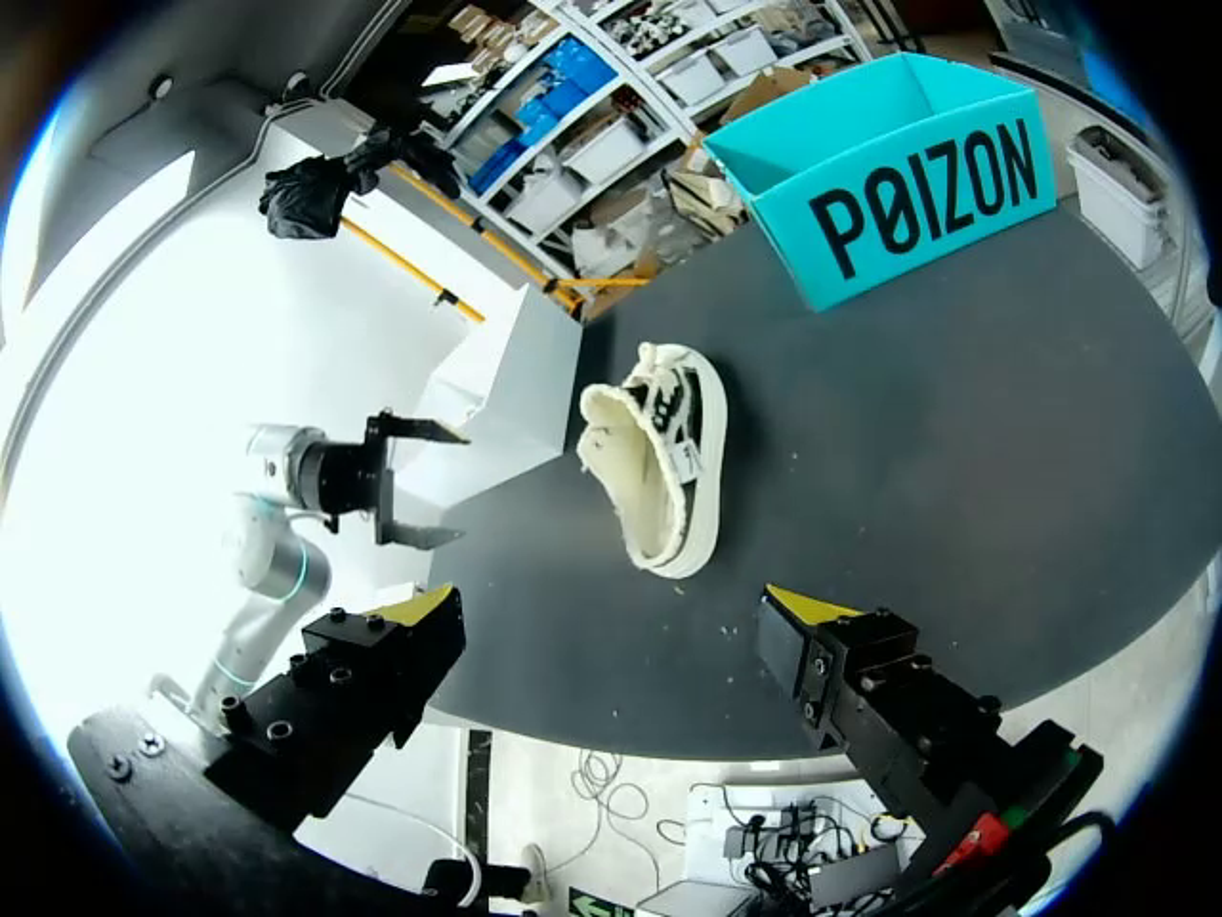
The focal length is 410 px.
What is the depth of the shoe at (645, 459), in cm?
37.3
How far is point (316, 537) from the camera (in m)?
1.205
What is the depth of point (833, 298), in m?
0.363
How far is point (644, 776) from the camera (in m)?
0.926
